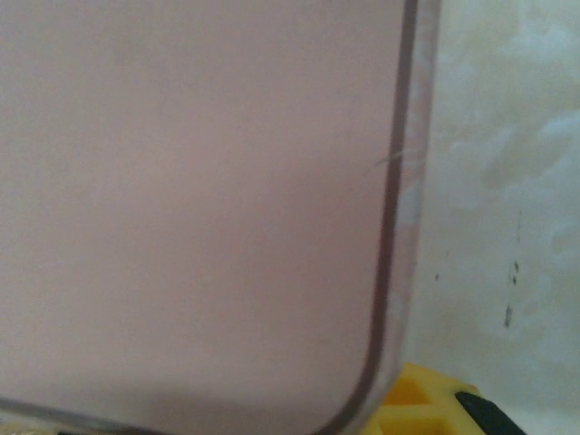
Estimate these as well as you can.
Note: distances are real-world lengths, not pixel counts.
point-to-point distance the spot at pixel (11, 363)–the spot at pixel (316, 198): 13.0 centimetres
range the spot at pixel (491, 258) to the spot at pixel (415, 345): 3.8 centimetres
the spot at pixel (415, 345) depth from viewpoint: 11.6 centimetres
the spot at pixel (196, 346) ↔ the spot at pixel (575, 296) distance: 12.5 centimetres
